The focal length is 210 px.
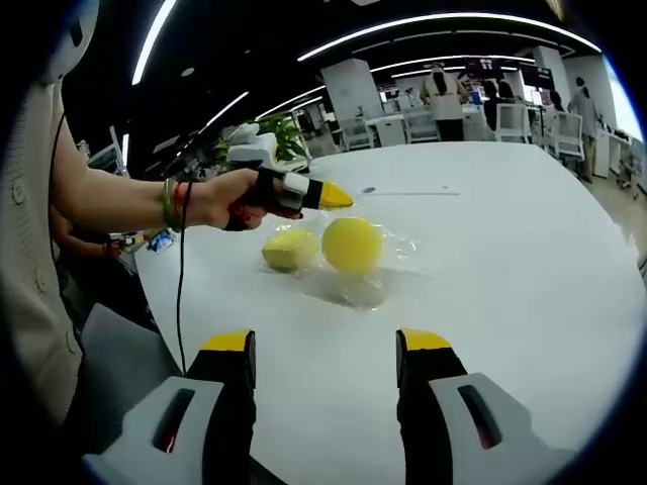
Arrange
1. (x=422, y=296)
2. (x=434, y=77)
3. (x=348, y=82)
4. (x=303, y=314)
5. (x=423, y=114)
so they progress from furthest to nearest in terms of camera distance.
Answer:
1. (x=348, y=82)
2. (x=423, y=114)
3. (x=434, y=77)
4. (x=303, y=314)
5. (x=422, y=296)

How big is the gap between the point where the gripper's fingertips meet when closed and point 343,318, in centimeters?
14.1

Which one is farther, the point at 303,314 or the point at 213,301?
the point at 213,301

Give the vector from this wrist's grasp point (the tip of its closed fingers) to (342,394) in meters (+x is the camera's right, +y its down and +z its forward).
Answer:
(0.006, 0.101, 0.046)

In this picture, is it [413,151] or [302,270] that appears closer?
[302,270]

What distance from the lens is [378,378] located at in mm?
177

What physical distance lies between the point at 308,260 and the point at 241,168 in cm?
20.7

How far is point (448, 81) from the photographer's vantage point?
1685 mm

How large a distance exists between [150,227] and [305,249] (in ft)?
0.89

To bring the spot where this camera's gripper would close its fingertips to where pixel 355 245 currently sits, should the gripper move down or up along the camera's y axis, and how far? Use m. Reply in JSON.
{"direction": "up", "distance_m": 0.048}

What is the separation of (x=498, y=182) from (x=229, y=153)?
0.60 meters

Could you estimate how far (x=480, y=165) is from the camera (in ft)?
1.69

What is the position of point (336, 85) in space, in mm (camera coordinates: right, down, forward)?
(304, -4101, 4604)

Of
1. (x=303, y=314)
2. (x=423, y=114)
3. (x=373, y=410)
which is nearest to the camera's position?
(x=373, y=410)

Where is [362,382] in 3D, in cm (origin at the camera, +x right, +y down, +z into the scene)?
(3.8, 14.5, 17.9)

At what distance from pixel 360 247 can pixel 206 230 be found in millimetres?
774

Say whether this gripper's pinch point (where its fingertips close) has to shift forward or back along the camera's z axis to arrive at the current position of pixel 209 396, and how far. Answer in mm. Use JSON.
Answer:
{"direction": "back", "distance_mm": 79}

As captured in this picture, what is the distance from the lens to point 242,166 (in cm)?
26.3

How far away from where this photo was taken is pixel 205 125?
16.092 feet

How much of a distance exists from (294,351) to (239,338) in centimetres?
17.3

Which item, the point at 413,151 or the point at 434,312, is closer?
the point at 434,312

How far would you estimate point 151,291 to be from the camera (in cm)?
51.2

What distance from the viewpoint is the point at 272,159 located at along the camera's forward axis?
292 millimetres

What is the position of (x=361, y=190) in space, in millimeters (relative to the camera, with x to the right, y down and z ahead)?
(107, -144, 608)

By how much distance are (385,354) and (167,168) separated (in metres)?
6.72

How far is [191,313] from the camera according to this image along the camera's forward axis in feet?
1.18

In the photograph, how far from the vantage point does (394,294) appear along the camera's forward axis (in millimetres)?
265
